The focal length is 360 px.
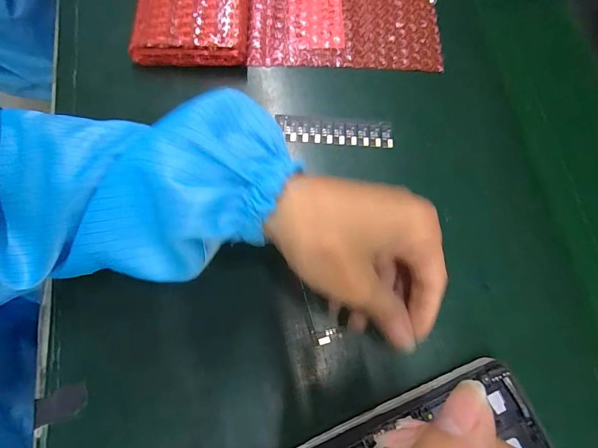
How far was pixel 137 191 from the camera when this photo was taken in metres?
0.166

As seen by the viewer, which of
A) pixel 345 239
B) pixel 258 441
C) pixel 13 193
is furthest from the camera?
pixel 258 441

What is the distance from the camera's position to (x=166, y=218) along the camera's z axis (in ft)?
0.533

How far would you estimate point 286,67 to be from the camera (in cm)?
31.9

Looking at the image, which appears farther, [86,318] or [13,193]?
[86,318]

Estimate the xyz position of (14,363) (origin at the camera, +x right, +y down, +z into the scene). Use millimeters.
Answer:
(-258, 127, 329)

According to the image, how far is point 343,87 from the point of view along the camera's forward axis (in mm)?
315

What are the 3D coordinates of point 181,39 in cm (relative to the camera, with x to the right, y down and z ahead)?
(-9.4, -14.8, 29.4)

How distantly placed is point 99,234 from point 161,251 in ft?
0.105

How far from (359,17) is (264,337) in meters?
0.291

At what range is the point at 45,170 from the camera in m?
0.189

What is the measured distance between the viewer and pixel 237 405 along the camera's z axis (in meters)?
0.244

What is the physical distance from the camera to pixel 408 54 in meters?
0.326

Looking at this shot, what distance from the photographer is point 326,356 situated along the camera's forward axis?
0.832ft

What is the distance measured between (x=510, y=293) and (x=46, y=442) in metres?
0.332

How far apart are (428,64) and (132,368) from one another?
0.338 meters

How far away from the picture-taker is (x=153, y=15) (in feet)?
0.987

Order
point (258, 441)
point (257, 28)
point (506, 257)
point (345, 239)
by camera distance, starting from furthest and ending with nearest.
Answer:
point (257, 28) > point (506, 257) > point (258, 441) > point (345, 239)

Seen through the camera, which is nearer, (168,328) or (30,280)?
(30,280)

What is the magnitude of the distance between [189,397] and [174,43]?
0.266 metres

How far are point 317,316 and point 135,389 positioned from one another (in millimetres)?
131

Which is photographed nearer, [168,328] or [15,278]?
[15,278]

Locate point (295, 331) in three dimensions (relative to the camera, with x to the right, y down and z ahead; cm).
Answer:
(-0.2, 7.7, 25.9)
